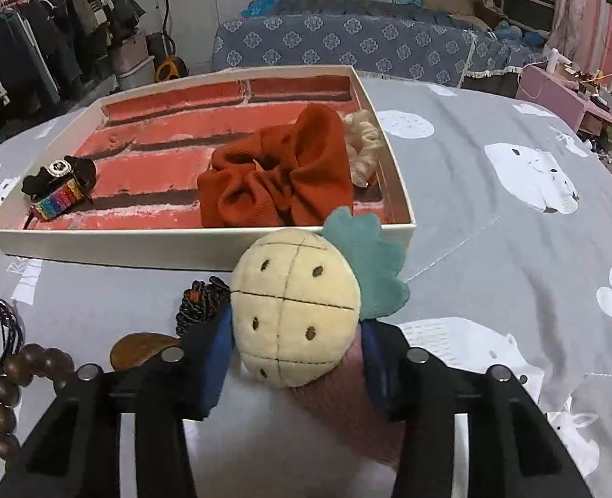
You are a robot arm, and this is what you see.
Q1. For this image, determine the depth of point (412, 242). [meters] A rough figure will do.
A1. 0.16

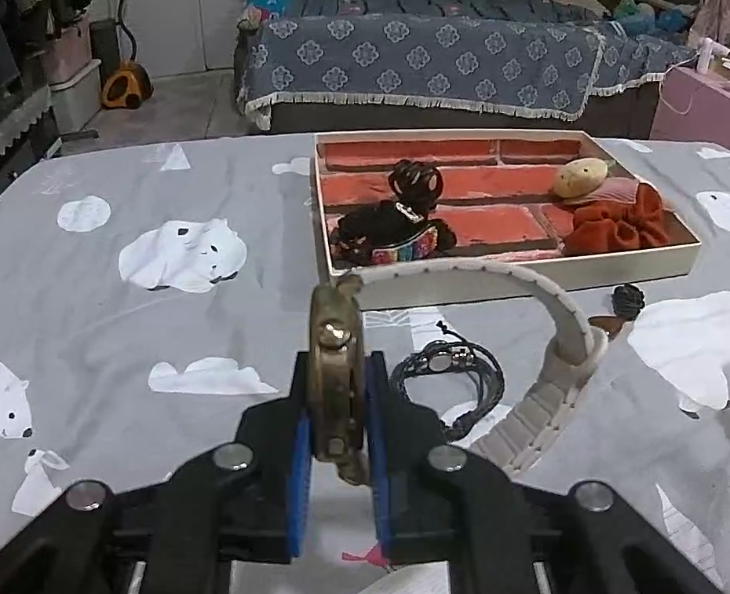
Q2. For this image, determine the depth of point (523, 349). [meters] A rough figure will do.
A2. 0.31

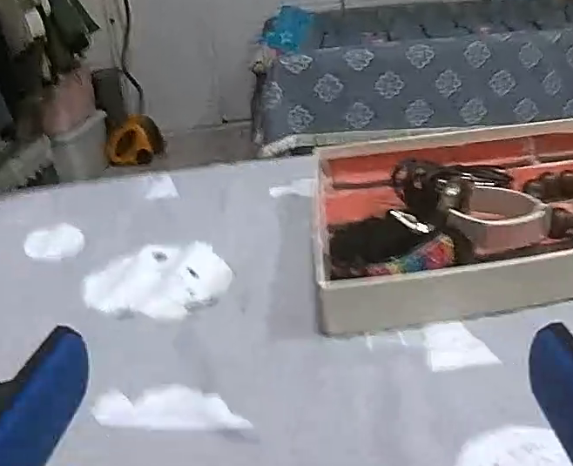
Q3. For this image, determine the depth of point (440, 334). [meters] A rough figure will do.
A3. 0.28

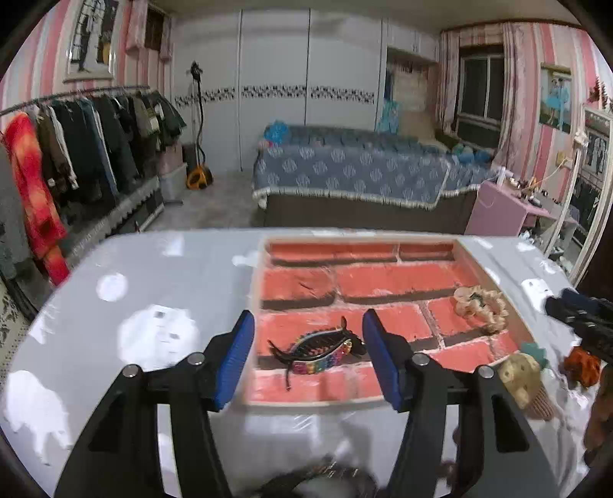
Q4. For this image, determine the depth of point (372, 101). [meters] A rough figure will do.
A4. 2.75

